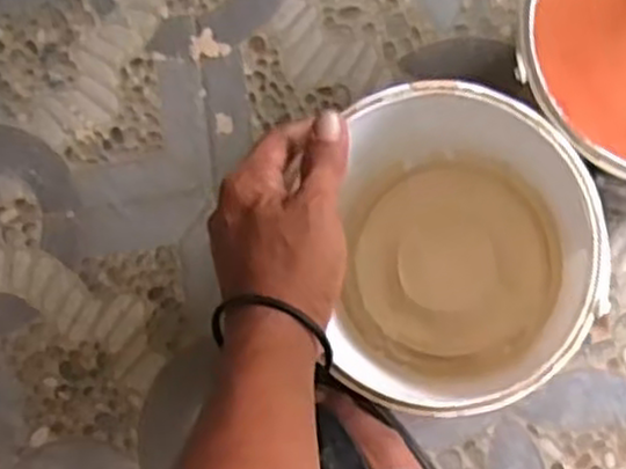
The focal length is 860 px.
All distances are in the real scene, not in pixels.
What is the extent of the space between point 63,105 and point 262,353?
41.2 cm

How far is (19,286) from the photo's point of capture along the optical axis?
2.335ft

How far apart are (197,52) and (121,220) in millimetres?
149

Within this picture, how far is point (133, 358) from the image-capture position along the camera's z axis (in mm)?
691

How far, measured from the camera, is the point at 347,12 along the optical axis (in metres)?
0.69

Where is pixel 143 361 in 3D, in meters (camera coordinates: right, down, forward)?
(-0.134, 0.101, 0.692)

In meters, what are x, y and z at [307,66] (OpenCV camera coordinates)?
(-0.004, -0.135, 0.691)

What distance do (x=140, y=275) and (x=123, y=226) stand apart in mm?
42

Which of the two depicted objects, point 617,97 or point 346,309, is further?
point 346,309

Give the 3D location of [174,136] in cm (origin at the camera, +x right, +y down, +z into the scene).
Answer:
(-11.1, -7.9, 70.4)

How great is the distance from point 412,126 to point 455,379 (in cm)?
19.4

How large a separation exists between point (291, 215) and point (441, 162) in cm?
23.8

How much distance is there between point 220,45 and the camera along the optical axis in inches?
27.69

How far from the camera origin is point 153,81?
0.71 meters

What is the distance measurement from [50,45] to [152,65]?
0.09 meters

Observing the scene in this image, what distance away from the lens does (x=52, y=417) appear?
0.70m

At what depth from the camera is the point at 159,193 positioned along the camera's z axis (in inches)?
27.53

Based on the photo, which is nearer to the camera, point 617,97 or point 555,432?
point 617,97

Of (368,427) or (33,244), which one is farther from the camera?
(33,244)

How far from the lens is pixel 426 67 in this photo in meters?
0.67

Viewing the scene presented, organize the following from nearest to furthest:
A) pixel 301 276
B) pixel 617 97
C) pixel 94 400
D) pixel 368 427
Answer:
pixel 301 276 < pixel 617 97 < pixel 368 427 < pixel 94 400

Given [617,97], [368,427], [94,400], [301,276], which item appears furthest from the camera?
[94,400]

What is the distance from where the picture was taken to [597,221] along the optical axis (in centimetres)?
46.3
